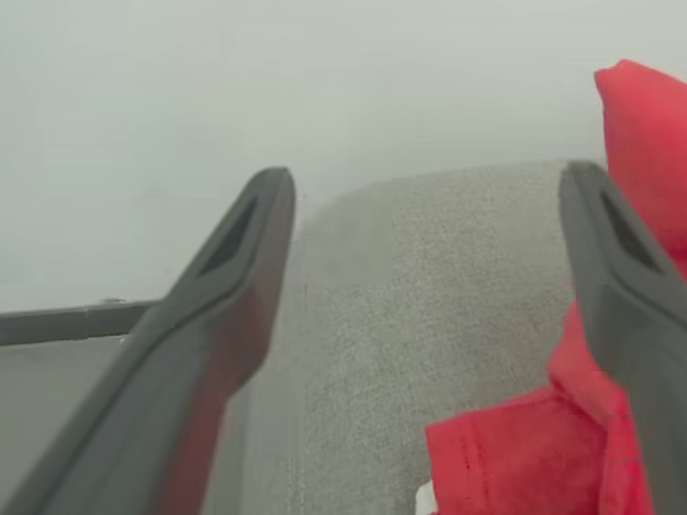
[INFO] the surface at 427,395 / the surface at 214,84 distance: 18 in
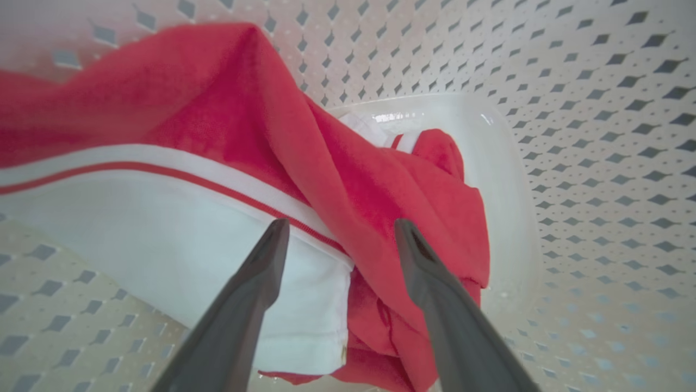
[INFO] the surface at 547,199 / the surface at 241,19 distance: 9 in
